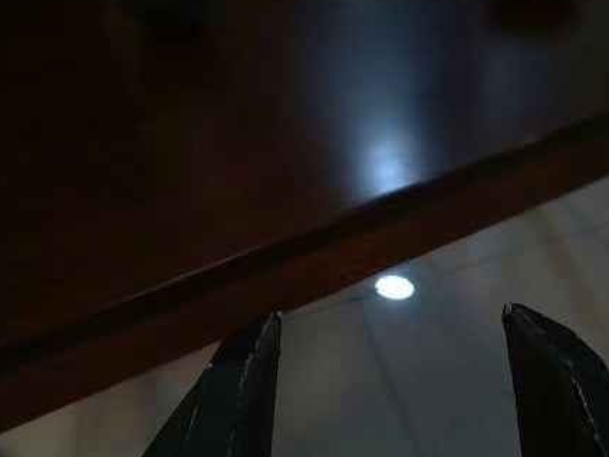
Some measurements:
- point 237,394 depth: 8.1 cm
- point 273,348 depth: 10.2 cm
- point 102,338 depth: 25.7 cm
- point 435,444 depth: 90.4 cm
- point 359,204 depth: 27.9 cm
- point 539,380 depth: 8.9 cm
- depth reading for point 519,148: 29.8 cm
